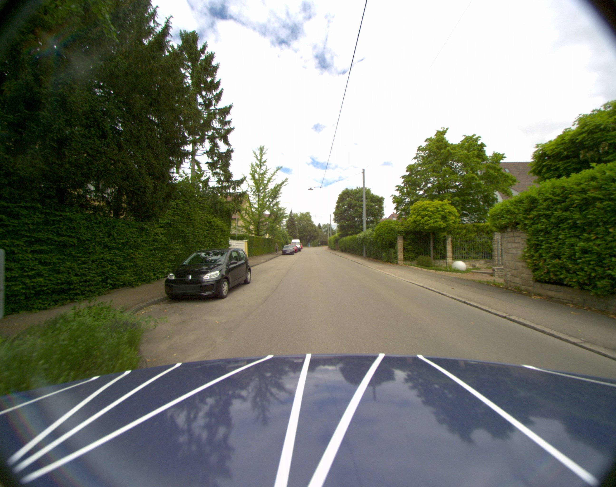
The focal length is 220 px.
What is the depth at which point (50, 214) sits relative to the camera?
16.3 ft

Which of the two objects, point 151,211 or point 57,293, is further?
point 151,211

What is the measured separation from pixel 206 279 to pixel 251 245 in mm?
17300

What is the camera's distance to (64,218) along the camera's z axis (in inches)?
207

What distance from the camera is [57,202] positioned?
204 inches

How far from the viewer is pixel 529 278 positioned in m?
5.91

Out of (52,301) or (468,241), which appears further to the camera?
(468,241)

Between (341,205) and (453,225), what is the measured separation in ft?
86.2

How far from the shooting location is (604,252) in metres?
4.23

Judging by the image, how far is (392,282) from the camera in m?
9.20

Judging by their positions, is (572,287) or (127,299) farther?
(127,299)

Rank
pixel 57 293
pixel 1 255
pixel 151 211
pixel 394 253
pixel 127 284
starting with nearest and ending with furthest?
pixel 1 255, pixel 57 293, pixel 127 284, pixel 151 211, pixel 394 253

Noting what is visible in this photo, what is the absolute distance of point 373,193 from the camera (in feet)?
122

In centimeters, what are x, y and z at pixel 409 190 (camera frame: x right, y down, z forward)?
(827, -459, 1786)

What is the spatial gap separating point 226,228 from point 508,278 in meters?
14.6

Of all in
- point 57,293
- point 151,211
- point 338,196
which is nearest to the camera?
point 57,293

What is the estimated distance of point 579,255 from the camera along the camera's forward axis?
4.62 m

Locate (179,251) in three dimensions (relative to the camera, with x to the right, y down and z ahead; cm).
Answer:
(-596, 26, 996)

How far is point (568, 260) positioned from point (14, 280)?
11753mm

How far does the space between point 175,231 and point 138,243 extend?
7.03ft

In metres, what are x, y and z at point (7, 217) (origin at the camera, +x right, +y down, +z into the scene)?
(-5.94, -0.56, 4.26)

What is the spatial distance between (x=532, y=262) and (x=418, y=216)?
26.0 ft

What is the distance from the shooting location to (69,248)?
5.31 metres
